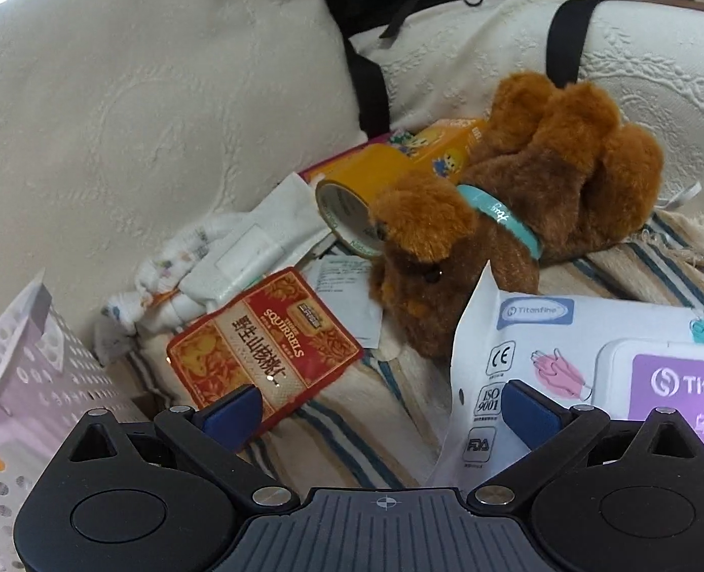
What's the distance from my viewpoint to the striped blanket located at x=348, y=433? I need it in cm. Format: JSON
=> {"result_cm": 21.9}
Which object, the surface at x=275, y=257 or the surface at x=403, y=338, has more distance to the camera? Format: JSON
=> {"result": "surface at x=275, y=257"}
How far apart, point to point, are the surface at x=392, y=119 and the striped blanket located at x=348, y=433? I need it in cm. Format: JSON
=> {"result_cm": 36.6}
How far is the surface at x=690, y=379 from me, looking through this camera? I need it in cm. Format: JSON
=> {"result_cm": 11.1}
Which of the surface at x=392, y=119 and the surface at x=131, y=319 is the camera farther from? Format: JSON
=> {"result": "surface at x=392, y=119"}
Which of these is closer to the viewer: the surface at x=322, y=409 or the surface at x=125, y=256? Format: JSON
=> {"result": "surface at x=322, y=409"}
